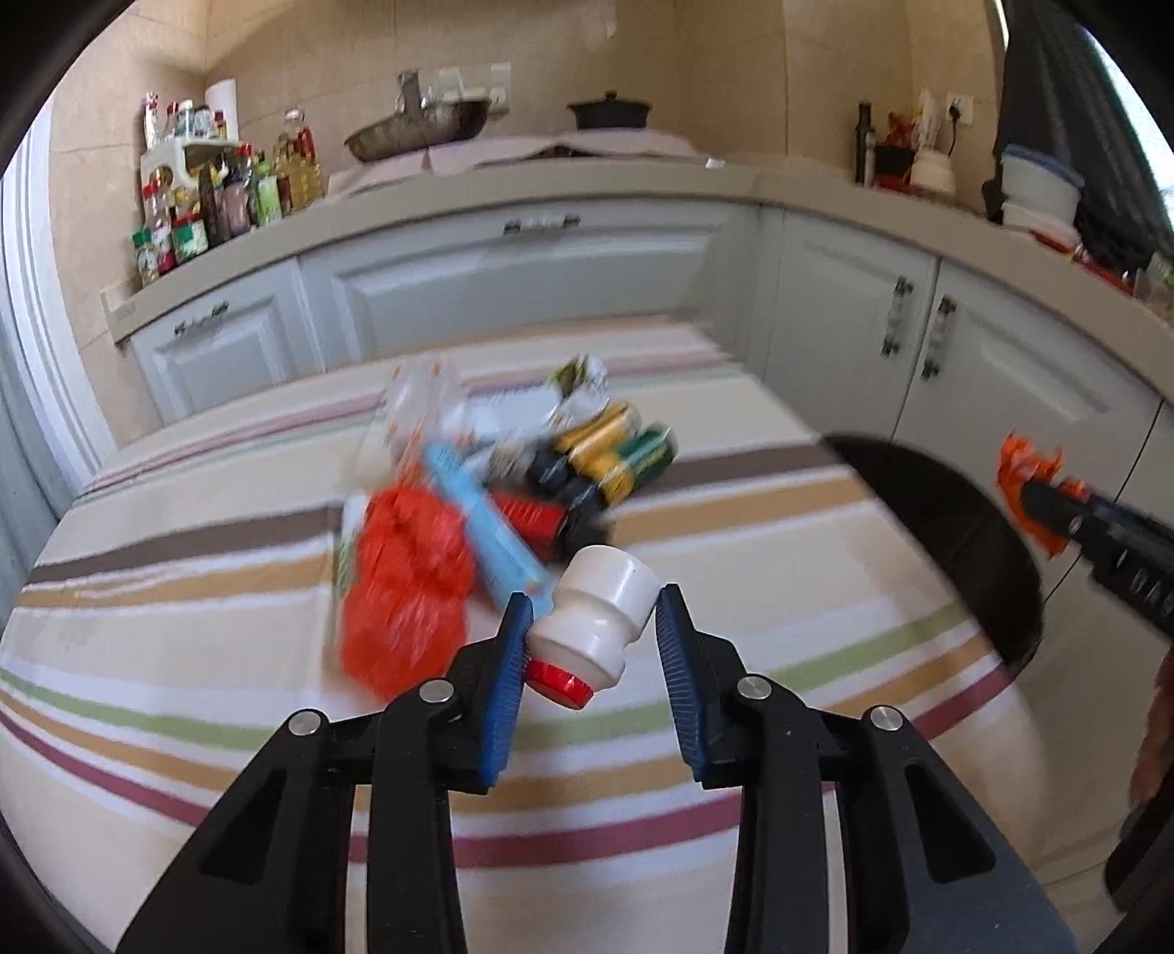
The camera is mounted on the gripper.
| the small white bottle near column 605, row 597 span | 4.1cm |
| the small white bottle near column 605, row 597 aperture needed | 2.0cm |
| farthest of the black trash bin near column 947, row 514 and the small white bottle near column 605, row 597 | the black trash bin |
| Euclidean the black trash bin near column 947, row 514–the small white bottle near column 605, row 597 | 44.7cm |
